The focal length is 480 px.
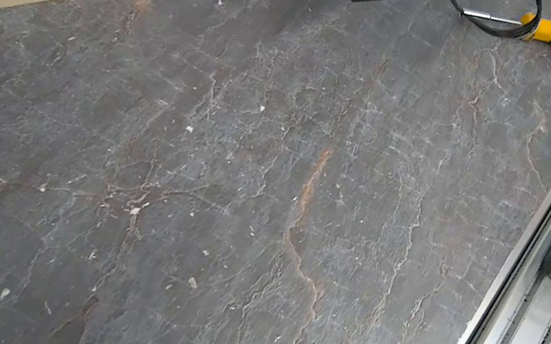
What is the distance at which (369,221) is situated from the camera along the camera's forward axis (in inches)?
13.80

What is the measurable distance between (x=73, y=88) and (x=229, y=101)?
93 mm

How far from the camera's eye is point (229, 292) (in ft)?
1.030

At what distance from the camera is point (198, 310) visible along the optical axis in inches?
12.08

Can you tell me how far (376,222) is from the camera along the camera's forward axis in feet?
1.152

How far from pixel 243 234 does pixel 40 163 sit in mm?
120

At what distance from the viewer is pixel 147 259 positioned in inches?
12.45

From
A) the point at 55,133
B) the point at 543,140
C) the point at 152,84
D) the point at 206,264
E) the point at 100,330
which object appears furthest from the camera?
the point at 543,140

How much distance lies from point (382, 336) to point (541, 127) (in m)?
0.265

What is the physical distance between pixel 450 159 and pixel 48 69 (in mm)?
290

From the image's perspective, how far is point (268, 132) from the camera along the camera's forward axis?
1.211 feet

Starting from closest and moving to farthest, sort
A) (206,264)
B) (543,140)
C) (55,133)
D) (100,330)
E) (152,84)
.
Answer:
(100,330) → (206,264) → (55,133) → (152,84) → (543,140)

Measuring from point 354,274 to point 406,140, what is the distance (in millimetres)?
122

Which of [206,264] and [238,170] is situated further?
[238,170]

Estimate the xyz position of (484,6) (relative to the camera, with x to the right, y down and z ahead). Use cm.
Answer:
(22.5, -17.0, 48.4)

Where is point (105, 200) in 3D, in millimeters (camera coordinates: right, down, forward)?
(-94, 17, 328)

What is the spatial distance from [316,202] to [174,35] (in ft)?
0.511

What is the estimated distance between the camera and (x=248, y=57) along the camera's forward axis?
396 millimetres

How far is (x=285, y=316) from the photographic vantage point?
31.1 cm

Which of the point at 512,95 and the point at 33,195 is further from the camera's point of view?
the point at 512,95

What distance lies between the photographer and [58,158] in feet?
1.103

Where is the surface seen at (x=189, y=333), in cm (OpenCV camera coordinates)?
(-4.5, 8.9, 30.0)

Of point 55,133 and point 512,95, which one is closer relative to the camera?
point 55,133
